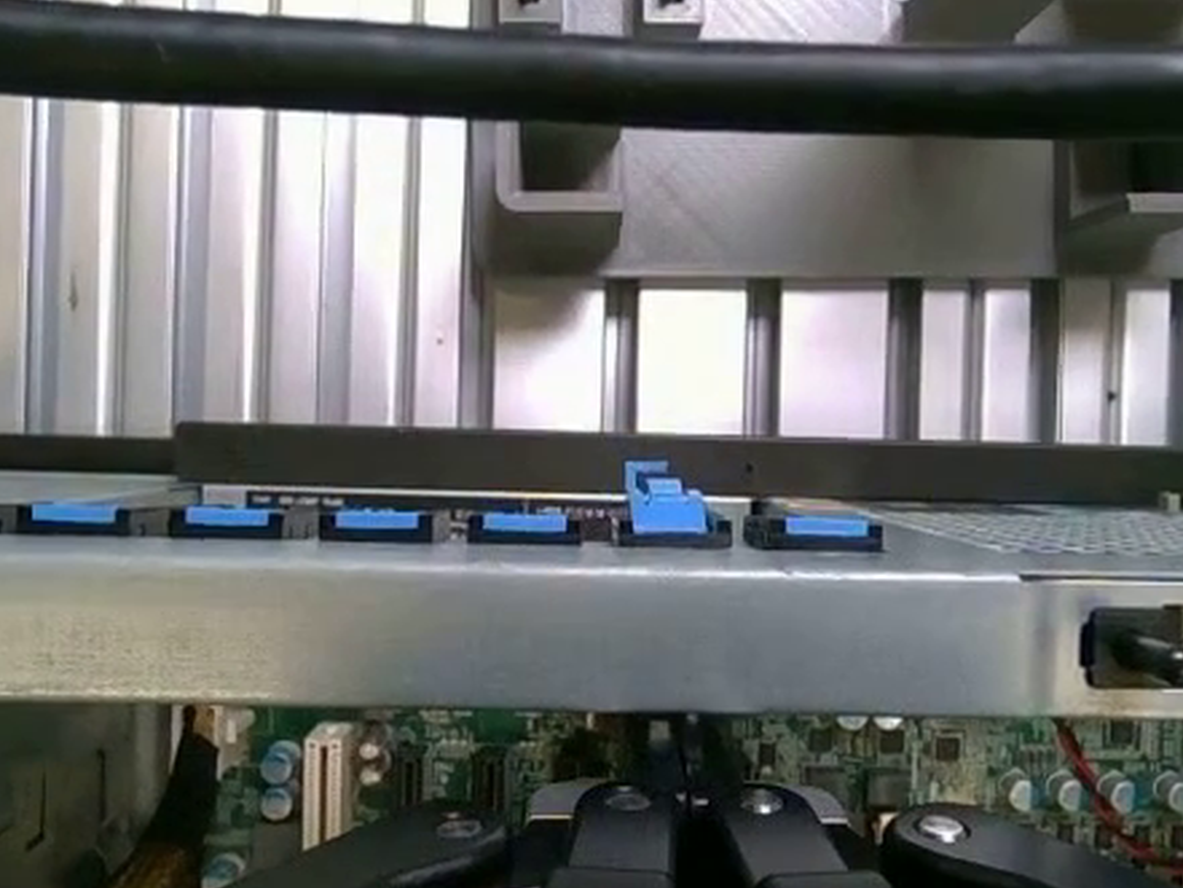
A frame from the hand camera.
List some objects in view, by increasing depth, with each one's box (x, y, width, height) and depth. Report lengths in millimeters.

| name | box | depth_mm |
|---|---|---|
| black connector | [13, 502, 156, 35] | 136 |
| blue plastic latch | [335, 510, 86, 24] | 139 |
| blue plastic latch | [185, 504, 89, 25] | 139 |
| black connector | [743, 512, 142, 41] | 142 |
| black connector | [392, 743, 35, 67] | 268 |
| black connector | [469, 746, 38, 67] | 269 |

